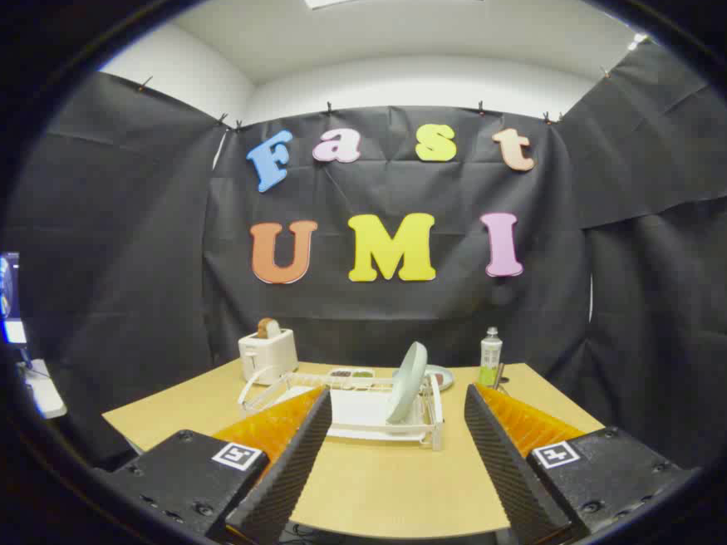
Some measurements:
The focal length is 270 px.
I'd like the distance from the camera to the spot at pixel column 527, row 150.
=> ~96 centimeters
depth from camera for the spot at pixel column 561, row 334
=> ~85 centimeters
How long would a straight line from the spot at pixel column 573, row 248 to the spot at pixel column 561, row 334 be?
=> ~43 centimeters
What depth would a depth sensor at the camera report for the spot at pixel column 360, row 242?
=> ~107 centimeters
